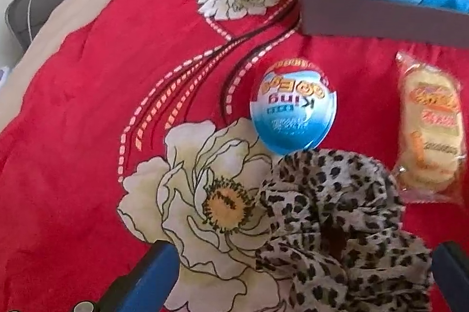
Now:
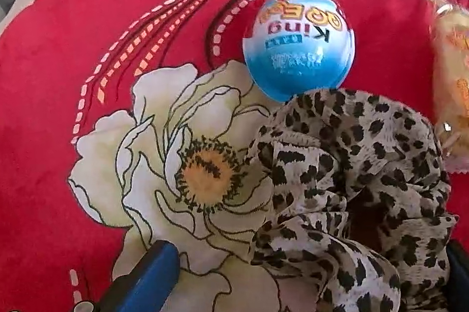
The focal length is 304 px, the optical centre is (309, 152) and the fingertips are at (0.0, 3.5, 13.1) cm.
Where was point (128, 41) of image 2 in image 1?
[157, 98]
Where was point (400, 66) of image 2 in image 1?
[374, 115]
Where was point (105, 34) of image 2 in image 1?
[134, 88]
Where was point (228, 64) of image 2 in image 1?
[238, 121]
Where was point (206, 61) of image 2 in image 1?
[221, 118]
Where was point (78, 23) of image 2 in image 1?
[108, 76]
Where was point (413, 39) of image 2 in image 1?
[386, 92]
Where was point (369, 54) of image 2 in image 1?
[349, 107]
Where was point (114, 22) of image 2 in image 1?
[140, 78]
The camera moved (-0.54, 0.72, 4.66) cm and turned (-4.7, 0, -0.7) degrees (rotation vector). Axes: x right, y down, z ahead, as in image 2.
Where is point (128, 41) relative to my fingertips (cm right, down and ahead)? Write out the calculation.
In image 1: (157, 98)
Lens distortion: too large to triangulate
Estimated depth ~ 13.9 cm
Right of the camera ~ -10.0 cm
Down from the camera ~ -6.2 cm
Offset = (right, down, depth) - fingertips = (-10.0, -6.2, 13.9) - (0.0, 3.5, 13.1) = (-10.0, -9.7, 0.8) cm
Is that point where the fingertips would close? no
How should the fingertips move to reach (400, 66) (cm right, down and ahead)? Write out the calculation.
In image 1: (374, 115)
Lens distortion: too large to triangulate
Estimated depth ~ 14.0 cm
Right of the camera ~ 4.5 cm
Down from the camera ~ -4.2 cm
Offset = (right, down, depth) - fingertips = (4.5, -4.2, 14.0) - (0.0, 3.5, 13.1) = (4.5, -7.7, 0.9) cm
Is that point where the fingertips would close? no
